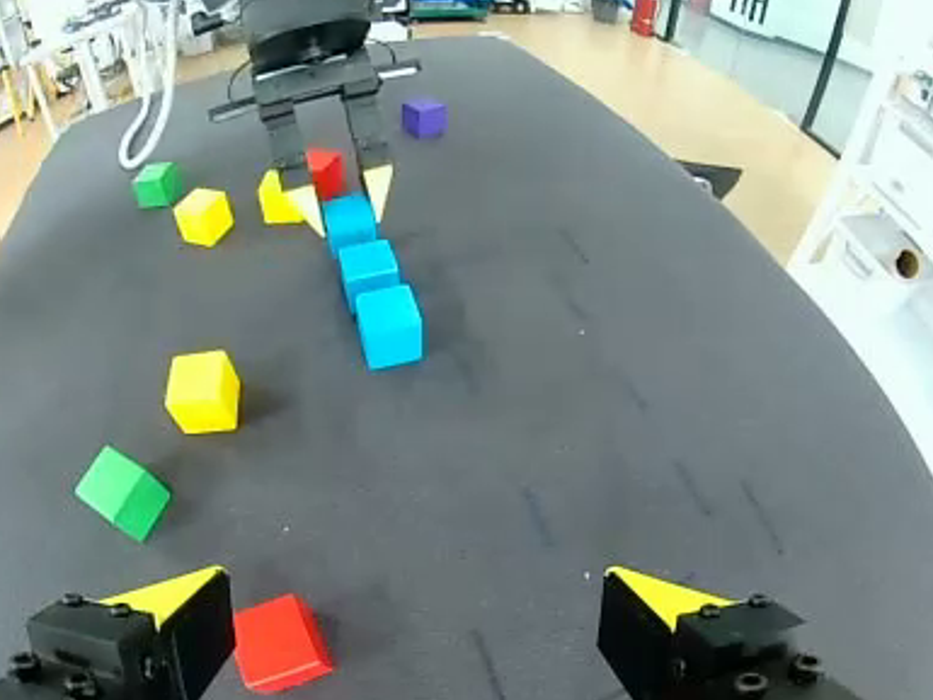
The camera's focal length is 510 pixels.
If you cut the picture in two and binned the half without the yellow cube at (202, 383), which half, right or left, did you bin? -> right
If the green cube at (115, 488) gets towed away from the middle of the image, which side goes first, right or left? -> left
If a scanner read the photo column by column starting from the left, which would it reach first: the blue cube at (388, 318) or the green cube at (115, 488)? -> the green cube
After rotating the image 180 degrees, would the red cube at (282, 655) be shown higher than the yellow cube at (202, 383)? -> yes
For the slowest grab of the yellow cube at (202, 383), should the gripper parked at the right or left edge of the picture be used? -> right
